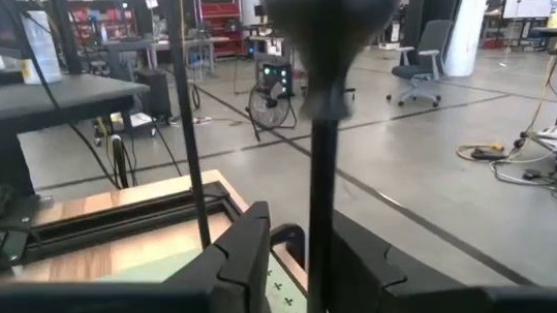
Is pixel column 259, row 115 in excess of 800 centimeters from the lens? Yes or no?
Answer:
no
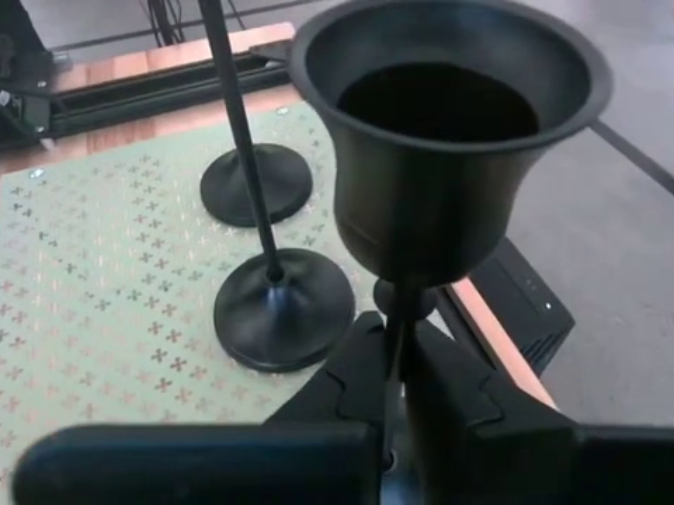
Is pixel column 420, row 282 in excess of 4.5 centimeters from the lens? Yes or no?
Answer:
yes
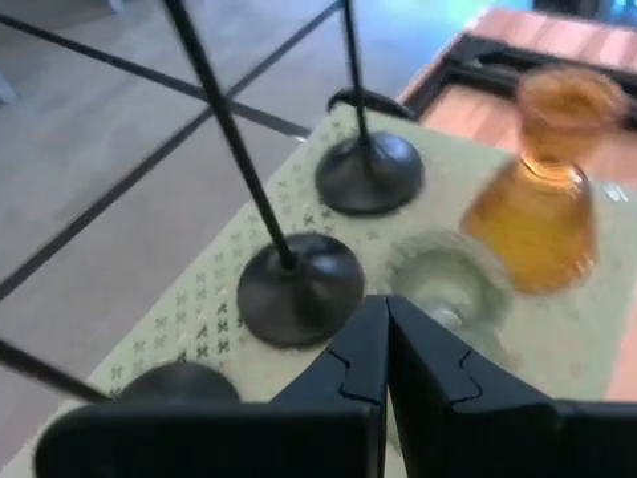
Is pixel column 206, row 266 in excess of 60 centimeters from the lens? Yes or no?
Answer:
no
